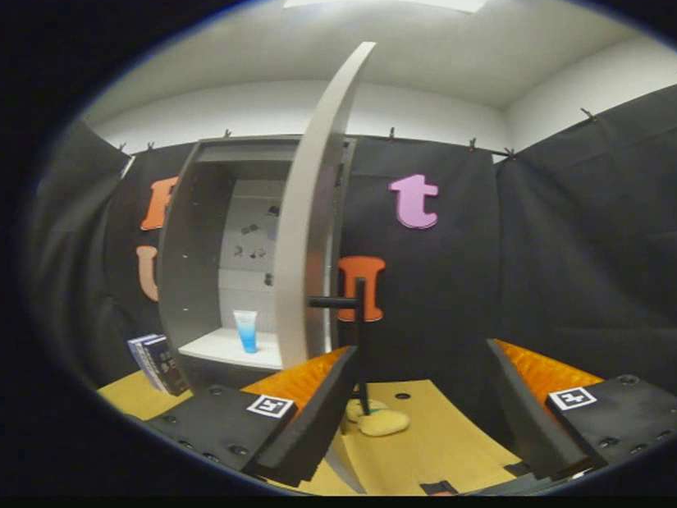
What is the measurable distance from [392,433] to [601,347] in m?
0.783

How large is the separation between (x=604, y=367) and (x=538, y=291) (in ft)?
1.515

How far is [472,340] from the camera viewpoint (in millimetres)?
993

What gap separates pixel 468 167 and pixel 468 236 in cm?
38.8

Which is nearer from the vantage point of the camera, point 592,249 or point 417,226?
point 592,249

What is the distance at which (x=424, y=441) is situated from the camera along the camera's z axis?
22.59 inches

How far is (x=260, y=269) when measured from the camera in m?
0.897

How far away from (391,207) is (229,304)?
2.488 feet

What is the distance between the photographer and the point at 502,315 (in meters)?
0.970

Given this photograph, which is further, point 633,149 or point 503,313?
point 503,313

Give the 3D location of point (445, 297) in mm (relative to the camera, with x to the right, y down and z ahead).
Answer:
(431, 209, 1027)

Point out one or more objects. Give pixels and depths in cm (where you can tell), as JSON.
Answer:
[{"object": "black handle", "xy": [346, 303]}, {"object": "grey cabinet", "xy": [194, 221], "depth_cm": 67.1}, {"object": "white bottom shelf", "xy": [216, 350], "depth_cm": 59.8}, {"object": "dark book-like box", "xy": [157, 363]}, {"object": "wooden table", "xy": [436, 443], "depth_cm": 56.0}, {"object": "small blue tube", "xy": [245, 331]}]

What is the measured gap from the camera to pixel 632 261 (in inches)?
17.77

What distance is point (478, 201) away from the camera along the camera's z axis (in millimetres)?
1049

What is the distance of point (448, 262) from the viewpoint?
104.1cm

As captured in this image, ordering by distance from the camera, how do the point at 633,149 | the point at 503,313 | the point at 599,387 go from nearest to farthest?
the point at 599,387, the point at 633,149, the point at 503,313

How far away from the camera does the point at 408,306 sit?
3.394 feet

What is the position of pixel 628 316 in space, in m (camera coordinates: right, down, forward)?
(0.887, 0.241, 0.445)
